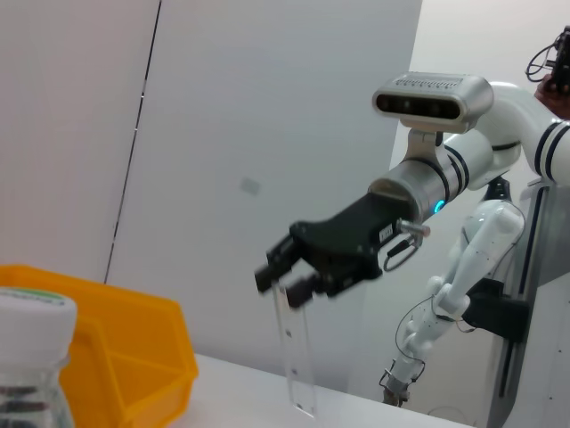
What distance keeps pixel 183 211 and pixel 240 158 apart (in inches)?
4.74

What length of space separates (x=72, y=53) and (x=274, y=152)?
30.7cm

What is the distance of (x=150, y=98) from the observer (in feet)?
2.787

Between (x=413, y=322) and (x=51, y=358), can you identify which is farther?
(x=413, y=322)

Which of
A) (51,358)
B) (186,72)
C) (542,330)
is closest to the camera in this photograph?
(51,358)

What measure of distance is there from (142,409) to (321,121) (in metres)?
0.521

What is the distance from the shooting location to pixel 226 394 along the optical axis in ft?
2.141

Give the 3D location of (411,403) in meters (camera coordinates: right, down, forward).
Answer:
(0.548, 0.778, 2.274)

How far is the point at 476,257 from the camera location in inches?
71.21

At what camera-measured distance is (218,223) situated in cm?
83.2

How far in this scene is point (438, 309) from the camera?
185.2 centimetres

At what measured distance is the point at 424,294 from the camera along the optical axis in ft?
7.577

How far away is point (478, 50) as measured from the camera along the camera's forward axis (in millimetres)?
2253

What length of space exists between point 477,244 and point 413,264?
52.0 centimetres

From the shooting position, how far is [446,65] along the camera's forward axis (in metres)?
2.263

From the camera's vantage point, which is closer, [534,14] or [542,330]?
[542,330]

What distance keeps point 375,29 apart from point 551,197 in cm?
132.4

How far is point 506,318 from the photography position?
188.3 cm

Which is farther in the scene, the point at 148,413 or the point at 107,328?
the point at 107,328

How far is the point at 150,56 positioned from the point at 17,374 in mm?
754

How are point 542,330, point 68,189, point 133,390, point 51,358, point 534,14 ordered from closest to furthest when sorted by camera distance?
point 51,358 < point 133,390 < point 68,189 < point 542,330 < point 534,14

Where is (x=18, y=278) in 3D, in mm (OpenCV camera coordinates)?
(-259, 62, 545)

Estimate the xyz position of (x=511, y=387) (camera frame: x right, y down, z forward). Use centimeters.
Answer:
(79.2, 58.3, 186.8)
